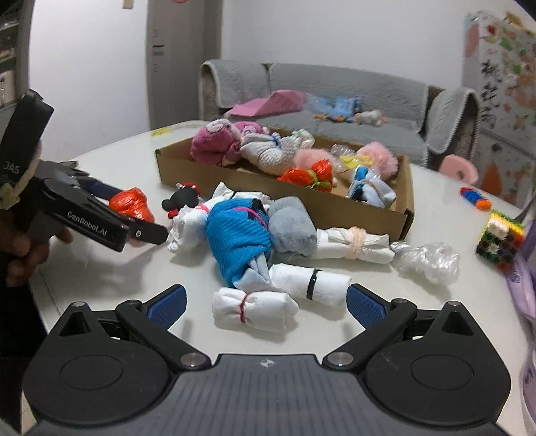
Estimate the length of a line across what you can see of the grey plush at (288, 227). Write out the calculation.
Physical size ≈ 3.4 cm
Edges: (269, 233), (312, 222)
Size in pixels = √((312 − 269)² + (233 − 222)²) = 44 px
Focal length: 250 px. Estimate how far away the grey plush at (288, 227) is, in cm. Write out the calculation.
Depth = focal length × physical size / size in pixels = 250 × 3.4 / 44 = 19.3 cm
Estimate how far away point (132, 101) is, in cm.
133.6
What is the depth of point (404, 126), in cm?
125.4
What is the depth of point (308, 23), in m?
1.379
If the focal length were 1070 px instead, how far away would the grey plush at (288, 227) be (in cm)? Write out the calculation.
Depth = focal length × physical size / size in pixels = 1070 × 3.4 / 44 = 82.7 cm
